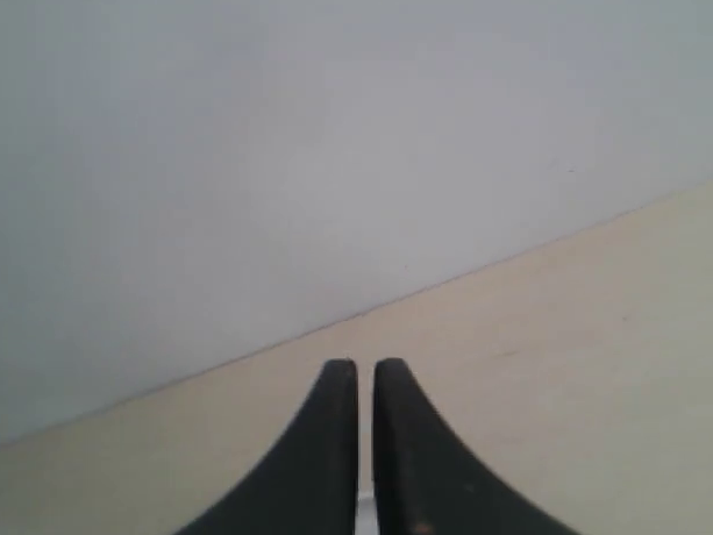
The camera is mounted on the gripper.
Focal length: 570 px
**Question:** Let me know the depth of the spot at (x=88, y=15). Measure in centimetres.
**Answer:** 50.7 cm.

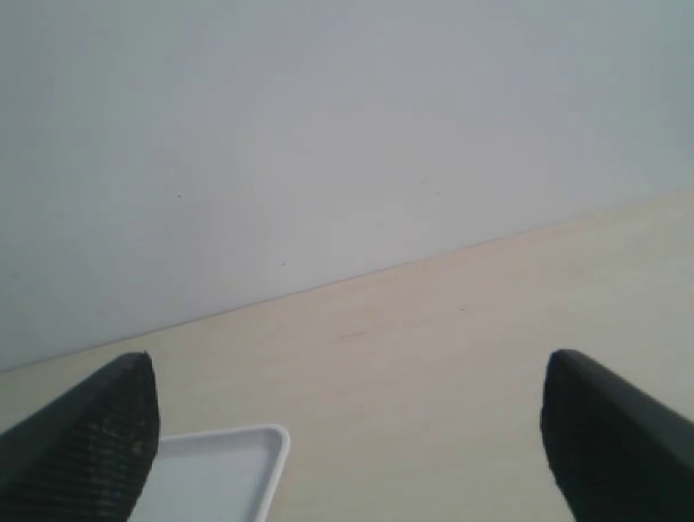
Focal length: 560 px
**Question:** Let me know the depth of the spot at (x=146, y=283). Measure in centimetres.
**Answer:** 72.6 cm.

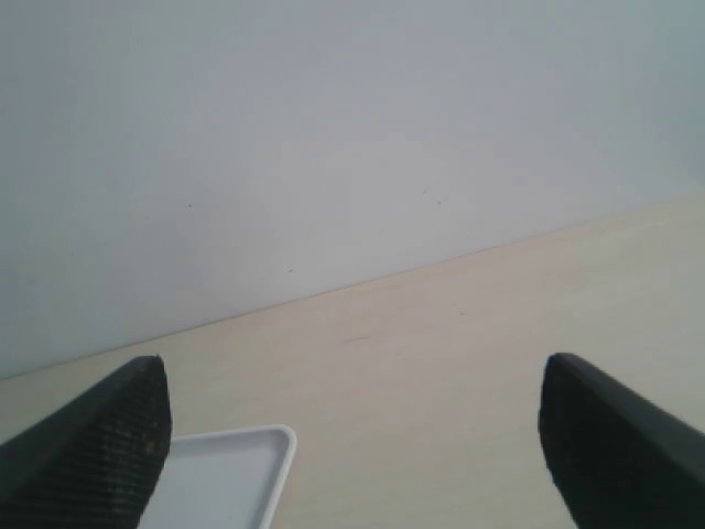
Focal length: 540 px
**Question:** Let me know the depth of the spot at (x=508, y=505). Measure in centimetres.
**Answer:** 35.5 cm.

